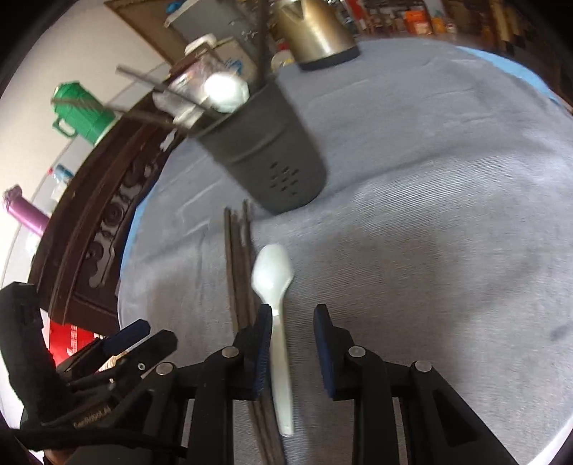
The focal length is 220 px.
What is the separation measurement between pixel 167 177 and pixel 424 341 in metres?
0.516

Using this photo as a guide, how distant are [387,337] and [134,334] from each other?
21.9 centimetres

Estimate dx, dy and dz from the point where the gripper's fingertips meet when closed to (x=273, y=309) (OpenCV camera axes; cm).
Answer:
(-1.3, 0.3, 1.8)

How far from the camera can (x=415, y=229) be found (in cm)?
12.8

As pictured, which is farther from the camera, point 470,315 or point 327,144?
point 327,144

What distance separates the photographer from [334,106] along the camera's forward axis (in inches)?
9.41

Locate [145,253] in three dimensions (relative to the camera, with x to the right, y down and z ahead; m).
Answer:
(-0.233, 0.003, 0.301)

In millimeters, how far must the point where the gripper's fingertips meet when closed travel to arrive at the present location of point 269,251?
57

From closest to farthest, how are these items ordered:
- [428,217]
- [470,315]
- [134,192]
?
[470,315], [428,217], [134,192]

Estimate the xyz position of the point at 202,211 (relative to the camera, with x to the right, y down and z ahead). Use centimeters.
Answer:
(-11.2, -5.2, 26.1)

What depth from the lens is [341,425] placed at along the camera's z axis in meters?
0.097

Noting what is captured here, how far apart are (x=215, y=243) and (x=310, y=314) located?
0.129m

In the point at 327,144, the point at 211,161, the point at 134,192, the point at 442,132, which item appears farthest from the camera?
the point at 134,192

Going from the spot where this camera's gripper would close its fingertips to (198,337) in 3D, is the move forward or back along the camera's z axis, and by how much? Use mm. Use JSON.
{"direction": "forward", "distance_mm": 46}

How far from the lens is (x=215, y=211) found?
24.4cm

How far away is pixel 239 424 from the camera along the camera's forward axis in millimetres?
123

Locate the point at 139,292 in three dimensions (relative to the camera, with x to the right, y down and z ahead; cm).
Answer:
(-22.0, 6.0, 26.3)

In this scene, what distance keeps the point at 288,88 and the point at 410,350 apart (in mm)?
456

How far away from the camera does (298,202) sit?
17.7 cm

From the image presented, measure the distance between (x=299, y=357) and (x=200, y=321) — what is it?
0.336 ft

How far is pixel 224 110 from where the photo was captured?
0.500 feet

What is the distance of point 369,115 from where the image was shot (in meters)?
0.200

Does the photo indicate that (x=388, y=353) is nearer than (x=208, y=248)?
Yes

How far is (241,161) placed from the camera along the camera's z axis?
13.8 cm

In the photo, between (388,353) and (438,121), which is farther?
(438,121)

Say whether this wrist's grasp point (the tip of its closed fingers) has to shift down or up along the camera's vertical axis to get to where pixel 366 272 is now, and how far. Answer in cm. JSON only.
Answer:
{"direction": "up", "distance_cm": 2.3}

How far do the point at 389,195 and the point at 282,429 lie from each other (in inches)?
7.07
